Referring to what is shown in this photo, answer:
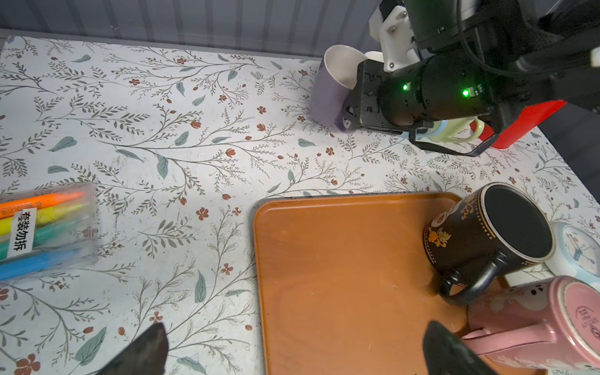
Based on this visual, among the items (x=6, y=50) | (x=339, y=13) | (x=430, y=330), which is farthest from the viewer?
(x=339, y=13)

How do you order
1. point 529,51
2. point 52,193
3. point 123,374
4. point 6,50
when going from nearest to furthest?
point 123,374, point 529,51, point 52,193, point 6,50

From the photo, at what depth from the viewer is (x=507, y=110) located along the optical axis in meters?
0.21

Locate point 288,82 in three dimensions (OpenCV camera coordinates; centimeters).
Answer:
(-2.4, -19.9, 52.1)

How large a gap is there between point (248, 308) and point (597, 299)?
38.7 centimetres

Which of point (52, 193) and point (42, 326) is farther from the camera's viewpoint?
point (52, 193)

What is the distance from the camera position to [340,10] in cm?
54.6

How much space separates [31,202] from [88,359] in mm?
178

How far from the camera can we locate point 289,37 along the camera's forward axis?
56.9cm

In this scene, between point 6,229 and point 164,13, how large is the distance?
0.41 m

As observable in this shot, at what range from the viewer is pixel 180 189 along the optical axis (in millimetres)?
356

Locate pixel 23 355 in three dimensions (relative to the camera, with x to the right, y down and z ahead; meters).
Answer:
(-0.263, 0.149, 0.237)

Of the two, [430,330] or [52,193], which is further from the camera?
[52,193]

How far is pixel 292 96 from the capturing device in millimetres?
505

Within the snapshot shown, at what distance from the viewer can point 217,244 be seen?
33.2 centimetres

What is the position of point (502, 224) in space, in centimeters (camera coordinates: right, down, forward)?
(24.5, 4.2, 31.6)

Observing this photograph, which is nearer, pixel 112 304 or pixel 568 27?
pixel 568 27

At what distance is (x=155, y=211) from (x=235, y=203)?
0.10 m

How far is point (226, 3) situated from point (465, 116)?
0.47m

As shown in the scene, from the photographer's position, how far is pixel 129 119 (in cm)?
39.0

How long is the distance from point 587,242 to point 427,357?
1.912 feet

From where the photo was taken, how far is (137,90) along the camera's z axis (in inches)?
16.52

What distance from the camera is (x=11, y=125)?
0.34 meters
